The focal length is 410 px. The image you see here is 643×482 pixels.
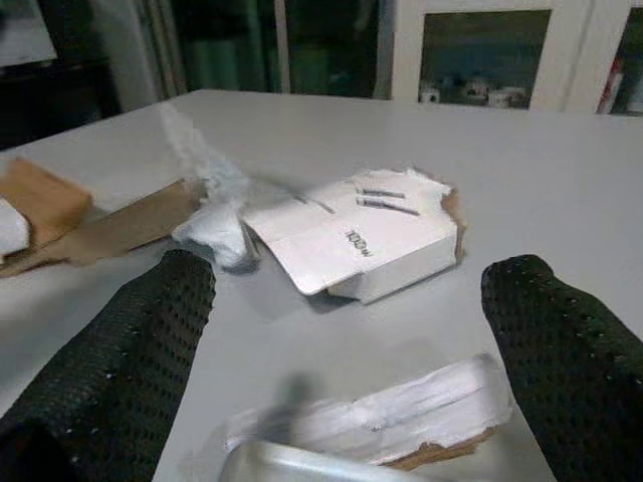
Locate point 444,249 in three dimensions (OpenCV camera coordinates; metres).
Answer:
(0.067, 0.005, 0.218)

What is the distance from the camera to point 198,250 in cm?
25.6

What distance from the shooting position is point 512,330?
0.284 feet

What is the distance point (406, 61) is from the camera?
2.824 feet

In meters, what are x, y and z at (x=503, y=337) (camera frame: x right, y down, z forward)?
(0.041, 0.022, 0.091)

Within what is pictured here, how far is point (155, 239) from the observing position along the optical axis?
264 millimetres

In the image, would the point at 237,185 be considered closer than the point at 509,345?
No

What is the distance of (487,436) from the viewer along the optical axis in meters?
0.133

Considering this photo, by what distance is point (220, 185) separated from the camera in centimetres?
26.3

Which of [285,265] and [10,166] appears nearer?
[285,265]

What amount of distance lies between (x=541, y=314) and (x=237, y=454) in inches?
3.42

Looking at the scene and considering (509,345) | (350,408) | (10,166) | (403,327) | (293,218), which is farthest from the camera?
(10,166)

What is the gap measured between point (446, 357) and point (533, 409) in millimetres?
92

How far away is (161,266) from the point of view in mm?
88

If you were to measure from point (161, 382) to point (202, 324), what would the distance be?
0.077 feet

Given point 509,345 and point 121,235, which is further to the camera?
point 121,235

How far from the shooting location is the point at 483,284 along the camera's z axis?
3.98 inches

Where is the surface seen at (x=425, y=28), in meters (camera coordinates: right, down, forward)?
(0.216, -0.440, 0.832)

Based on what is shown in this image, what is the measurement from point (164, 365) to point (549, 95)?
925 mm

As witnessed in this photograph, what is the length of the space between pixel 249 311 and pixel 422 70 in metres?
0.825

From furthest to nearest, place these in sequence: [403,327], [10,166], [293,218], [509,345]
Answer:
[10,166] → [293,218] → [403,327] → [509,345]

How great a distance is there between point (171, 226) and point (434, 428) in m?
0.206

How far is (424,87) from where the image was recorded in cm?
88.9
